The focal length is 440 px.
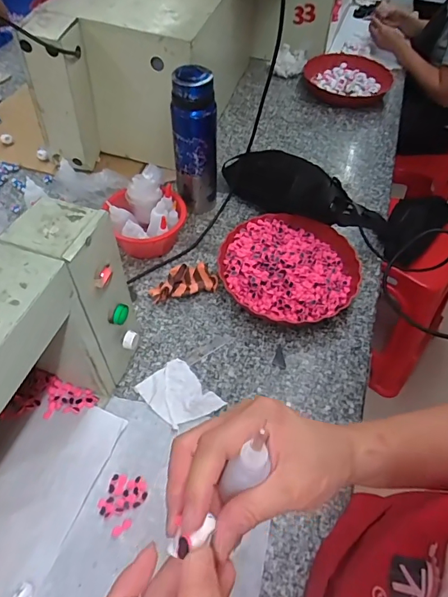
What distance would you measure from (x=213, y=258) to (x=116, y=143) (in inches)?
14.67

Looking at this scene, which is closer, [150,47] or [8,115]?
[150,47]

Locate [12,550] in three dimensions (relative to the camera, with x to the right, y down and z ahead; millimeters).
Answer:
(-247, 294, 534)

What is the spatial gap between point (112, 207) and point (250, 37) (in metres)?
0.77

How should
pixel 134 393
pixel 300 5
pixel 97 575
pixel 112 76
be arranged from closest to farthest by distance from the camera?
pixel 97 575 → pixel 134 393 → pixel 112 76 → pixel 300 5

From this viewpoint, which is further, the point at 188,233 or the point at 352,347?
the point at 188,233

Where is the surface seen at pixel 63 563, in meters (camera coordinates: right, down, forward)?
(-0.189, 0.312, 0.536)

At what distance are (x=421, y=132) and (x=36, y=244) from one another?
127.4cm

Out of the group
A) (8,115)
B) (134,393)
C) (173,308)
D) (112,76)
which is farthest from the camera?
(8,115)

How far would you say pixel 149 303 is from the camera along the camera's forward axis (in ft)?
2.51

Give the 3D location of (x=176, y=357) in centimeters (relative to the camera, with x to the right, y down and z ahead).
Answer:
(-7.6, 9.3, 70.5)

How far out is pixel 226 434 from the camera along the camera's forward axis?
248 mm

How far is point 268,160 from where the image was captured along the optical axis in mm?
888

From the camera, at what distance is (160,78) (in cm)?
83.4

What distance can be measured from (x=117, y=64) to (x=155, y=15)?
11.4cm

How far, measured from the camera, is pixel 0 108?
108.9cm

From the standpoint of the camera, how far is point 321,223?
81.6 cm

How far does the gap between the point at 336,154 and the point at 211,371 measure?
0.64 metres

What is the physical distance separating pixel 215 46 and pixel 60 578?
4.260 feet

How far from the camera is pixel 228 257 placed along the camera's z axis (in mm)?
787

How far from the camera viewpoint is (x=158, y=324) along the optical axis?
2.432ft

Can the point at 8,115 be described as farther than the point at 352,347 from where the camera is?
Yes

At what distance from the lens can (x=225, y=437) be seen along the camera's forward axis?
0.25 metres
